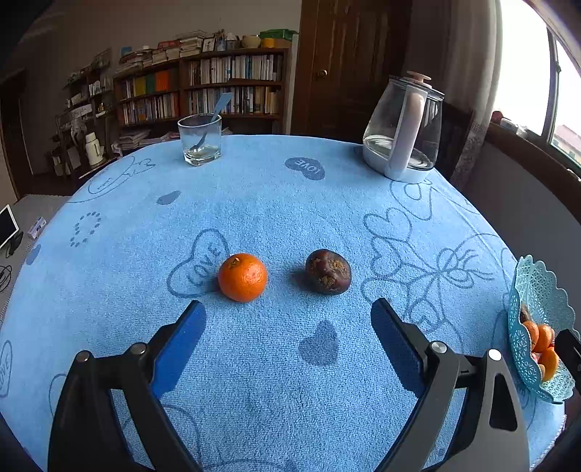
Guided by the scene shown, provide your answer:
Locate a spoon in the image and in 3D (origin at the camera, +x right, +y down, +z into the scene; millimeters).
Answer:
(200, 143), at (-145, -158, 325)

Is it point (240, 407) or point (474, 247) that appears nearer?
point (240, 407)

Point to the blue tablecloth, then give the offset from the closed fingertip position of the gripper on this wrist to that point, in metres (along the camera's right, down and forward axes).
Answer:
(254, 363), offset (-0.023, 0.053, 0.008)

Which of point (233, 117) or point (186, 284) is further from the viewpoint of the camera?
point (233, 117)

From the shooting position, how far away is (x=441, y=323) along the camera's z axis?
164 millimetres

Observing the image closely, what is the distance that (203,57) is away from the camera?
1.173 metres

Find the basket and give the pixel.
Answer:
(537, 327)

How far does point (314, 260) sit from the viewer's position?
179 millimetres

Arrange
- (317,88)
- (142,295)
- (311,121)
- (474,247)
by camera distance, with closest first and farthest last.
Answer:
(142,295) < (474,247) < (317,88) < (311,121)

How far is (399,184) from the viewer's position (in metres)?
0.345

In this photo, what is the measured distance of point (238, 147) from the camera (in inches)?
15.52

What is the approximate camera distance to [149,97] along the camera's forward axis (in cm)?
139.1

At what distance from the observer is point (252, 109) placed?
1.462m

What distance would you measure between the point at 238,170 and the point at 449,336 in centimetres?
34.4

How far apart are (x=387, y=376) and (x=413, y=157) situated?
0.341 meters

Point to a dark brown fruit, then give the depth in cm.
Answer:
(328, 271), 17.2 cm

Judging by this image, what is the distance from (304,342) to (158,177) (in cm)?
31.4

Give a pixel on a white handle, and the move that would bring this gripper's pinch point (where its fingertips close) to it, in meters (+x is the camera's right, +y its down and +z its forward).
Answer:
(405, 133), offset (0.168, -0.187, 0.132)

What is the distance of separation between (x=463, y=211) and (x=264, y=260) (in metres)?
0.360

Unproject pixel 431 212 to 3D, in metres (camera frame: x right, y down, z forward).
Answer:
(0.220, -0.041, 0.290)

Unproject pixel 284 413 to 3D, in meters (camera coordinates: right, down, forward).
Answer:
(-0.002, 0.114, 0.114)

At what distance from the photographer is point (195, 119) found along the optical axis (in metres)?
0.322
